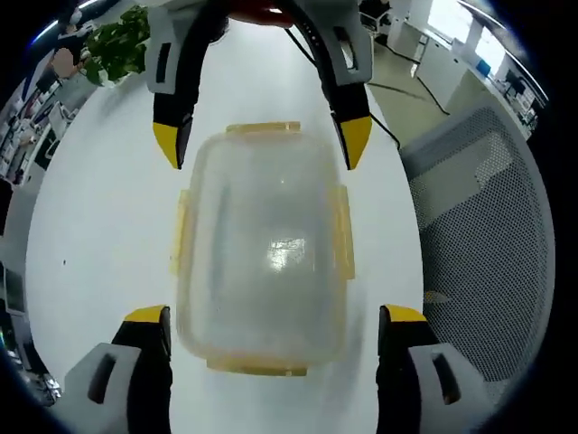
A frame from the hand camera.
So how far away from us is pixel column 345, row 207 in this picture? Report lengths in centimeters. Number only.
19.7
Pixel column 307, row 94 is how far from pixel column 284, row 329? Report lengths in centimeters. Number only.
32.1
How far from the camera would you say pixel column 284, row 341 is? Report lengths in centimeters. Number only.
15.6
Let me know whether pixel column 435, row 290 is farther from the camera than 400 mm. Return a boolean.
false
